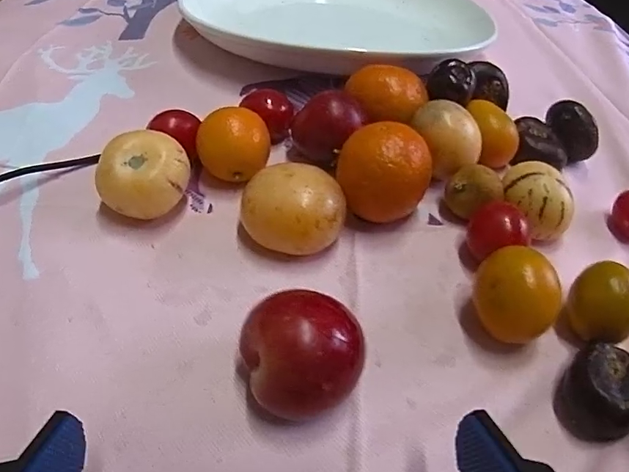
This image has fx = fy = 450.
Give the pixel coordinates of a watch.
not in the image
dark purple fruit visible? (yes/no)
yes
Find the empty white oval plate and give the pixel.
column 334, row 13
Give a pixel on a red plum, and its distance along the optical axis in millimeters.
column 301, row 354, 128 millimeters
